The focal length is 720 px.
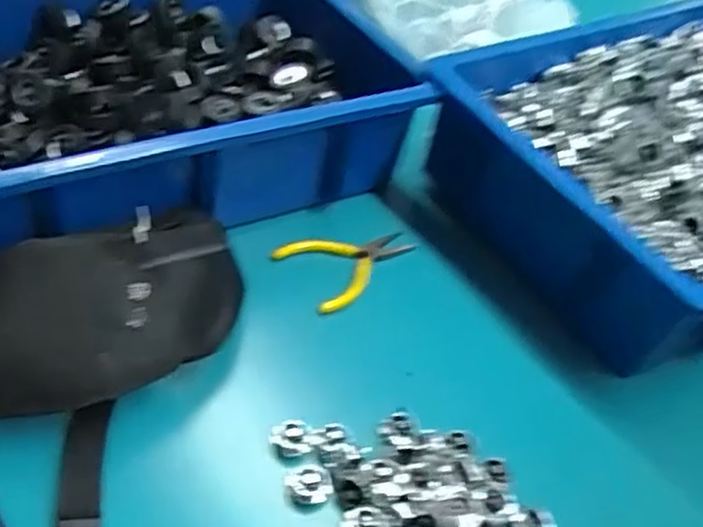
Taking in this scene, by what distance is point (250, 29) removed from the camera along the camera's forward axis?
2.605 ft

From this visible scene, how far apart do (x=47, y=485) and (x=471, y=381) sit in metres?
0.313

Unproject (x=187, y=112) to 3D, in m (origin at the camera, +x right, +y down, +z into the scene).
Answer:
(-0.145, -0.133, 0.634)

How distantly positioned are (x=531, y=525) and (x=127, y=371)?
278 mm

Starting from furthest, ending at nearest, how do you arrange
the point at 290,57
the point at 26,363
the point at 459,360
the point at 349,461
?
the point at 290,57 → the point at 459,360 → the point at 349,461 → the point at 26,363

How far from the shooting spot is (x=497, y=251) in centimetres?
65.9

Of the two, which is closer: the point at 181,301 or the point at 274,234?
the point at 181,301

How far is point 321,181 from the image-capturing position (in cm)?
65.0

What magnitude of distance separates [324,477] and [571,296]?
26.2cm

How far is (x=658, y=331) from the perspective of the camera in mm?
556

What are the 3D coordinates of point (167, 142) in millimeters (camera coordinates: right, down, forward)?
(-135, -89, 524)

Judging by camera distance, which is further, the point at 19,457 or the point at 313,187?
the point at 313,187

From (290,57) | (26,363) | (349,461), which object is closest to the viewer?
(26,363)

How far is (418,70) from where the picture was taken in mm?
661

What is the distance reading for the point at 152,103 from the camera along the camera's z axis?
0.626m

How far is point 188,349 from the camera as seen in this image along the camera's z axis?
1.552 feet

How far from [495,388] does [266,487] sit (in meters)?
0.195

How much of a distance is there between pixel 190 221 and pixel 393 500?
249mm

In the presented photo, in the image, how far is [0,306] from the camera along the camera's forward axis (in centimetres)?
42.4

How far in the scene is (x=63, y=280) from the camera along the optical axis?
44.2 centimetres

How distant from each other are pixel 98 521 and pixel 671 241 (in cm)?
48.6

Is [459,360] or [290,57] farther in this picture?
[290,57]

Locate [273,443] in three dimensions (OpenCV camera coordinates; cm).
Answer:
(-5.3, 12.3, 48.0)
